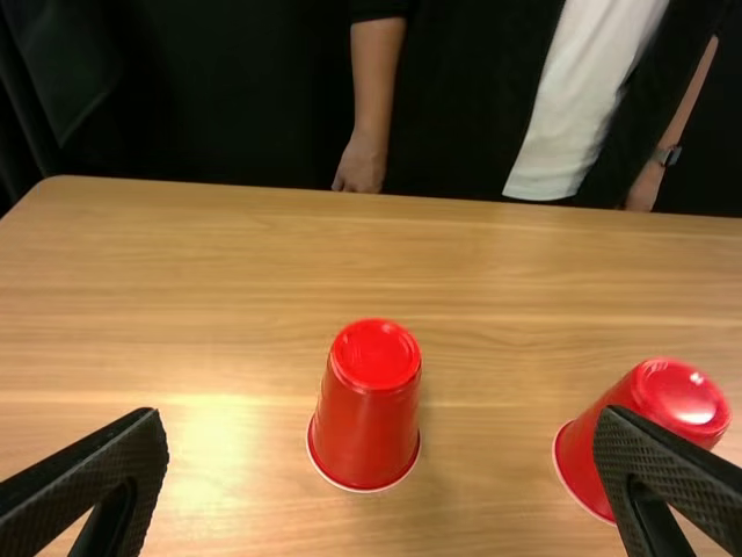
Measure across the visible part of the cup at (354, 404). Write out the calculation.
Physical size ≈ 7.2 cm
Edges: (318, 404), (417, 406)
Size in pixels = √((417 - 318)² + (406 - 404)²) = 99 px
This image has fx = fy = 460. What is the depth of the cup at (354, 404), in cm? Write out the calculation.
Distance from the camera = focal length × physical size / size in pixels = 460 × 7.2 / 99 = 33.5 cm
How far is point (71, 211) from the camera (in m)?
0.567
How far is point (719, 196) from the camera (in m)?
0.871
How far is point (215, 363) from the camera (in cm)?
42.5
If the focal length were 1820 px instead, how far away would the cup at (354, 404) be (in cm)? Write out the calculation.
Distance from the camera = focal length × physical size / size in pixels = 1820 × 7.2 / 99 = 132.4 cm
